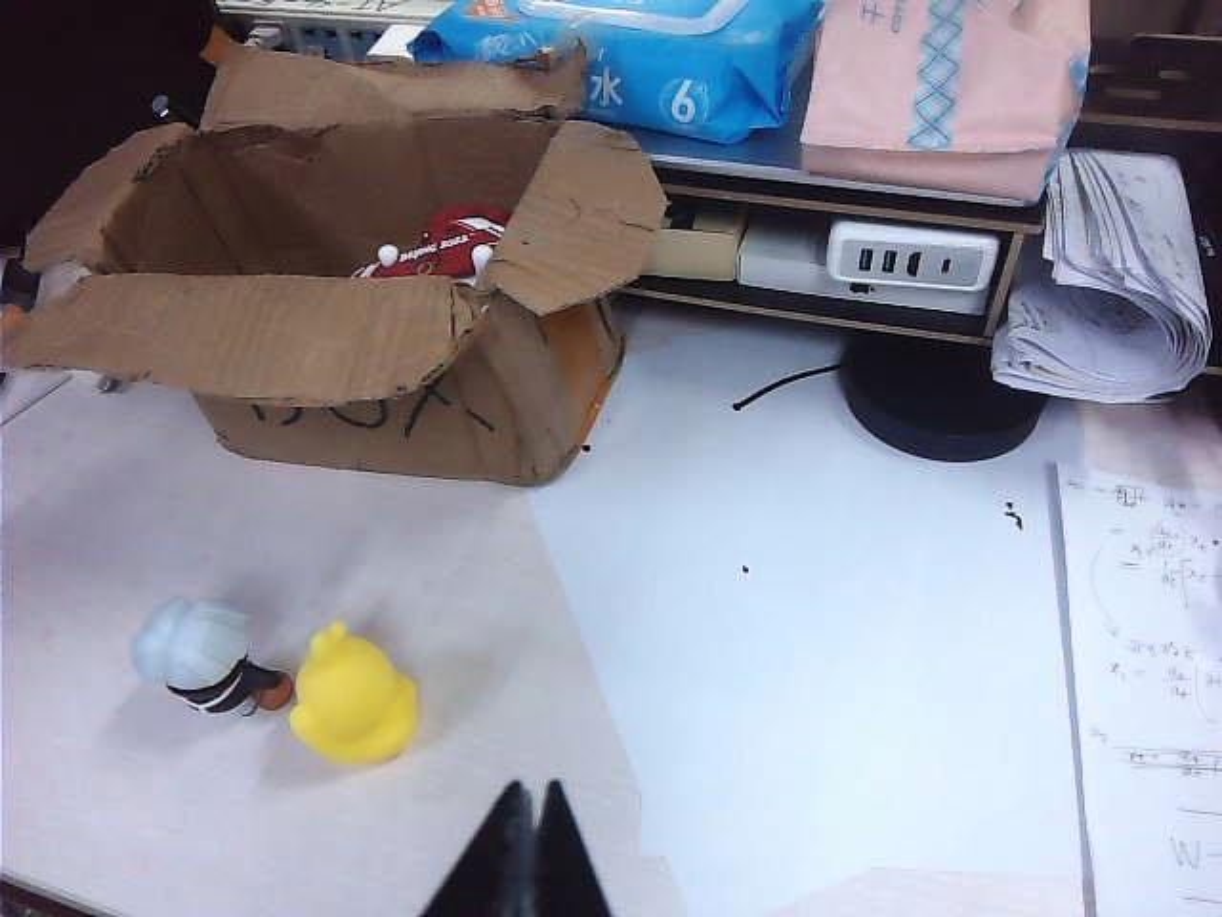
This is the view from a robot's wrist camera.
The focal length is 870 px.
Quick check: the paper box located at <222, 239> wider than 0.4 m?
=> Nope
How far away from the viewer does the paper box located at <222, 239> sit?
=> The camera is 17.9 in from the paper box located at <222, 239>.
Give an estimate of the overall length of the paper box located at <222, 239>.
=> Best guess, 10.4 in.
